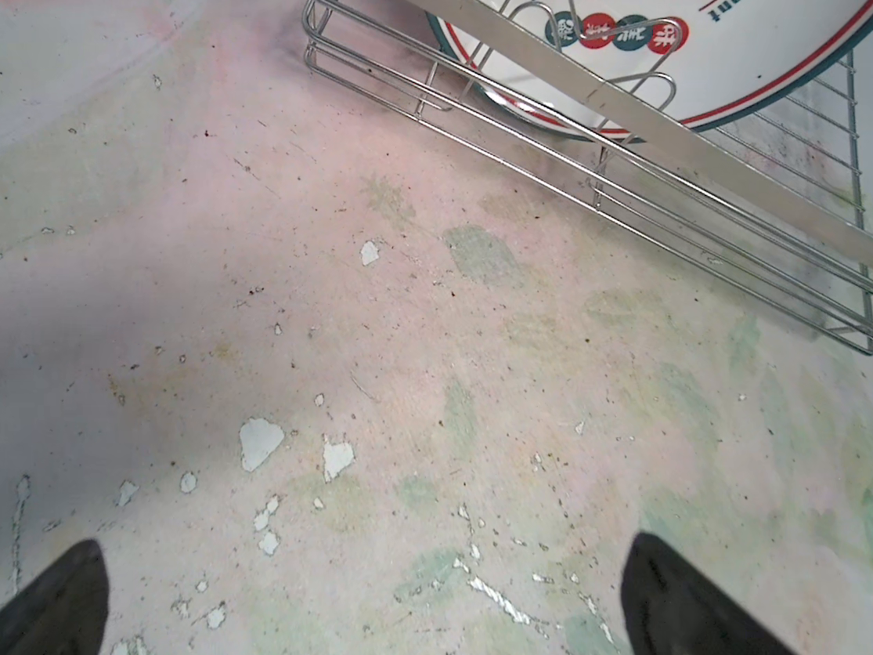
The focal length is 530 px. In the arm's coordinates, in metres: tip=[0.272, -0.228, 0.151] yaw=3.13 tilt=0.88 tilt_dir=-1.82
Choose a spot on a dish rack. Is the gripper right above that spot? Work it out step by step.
Dish rack: pixel (833, 281)
Going straight down, the gripper lands at: (261, 516)
Error right in the image ≈ 0.377 m
Error up in the image ≈ 0.127 m
Image right, in the arm's axes = (cos(yaw), sin(yaw)) = (cos(3.13), sin(3.13)) = (-1.000, 0.012)
Image up, in the arm's axes = (-sin(yaw), cos(yaw)) = (-0.012, -1.000)
Move = error right × image right + error up × image up = 0.377 × (-1.000, 0.012) + 0.127 × (-0.012, -1.000) = (-0.379, -0.122) m
Target = tip + move = (0.272, -0.228) + (-0.379, -0.122) = (-0.107, -0.350) m
Distance to move = √((-0.379)² + (-0.122)²) = 0.398 m
Lined up (within 0.02 m)? 0.398 ≥ 0.02, so no
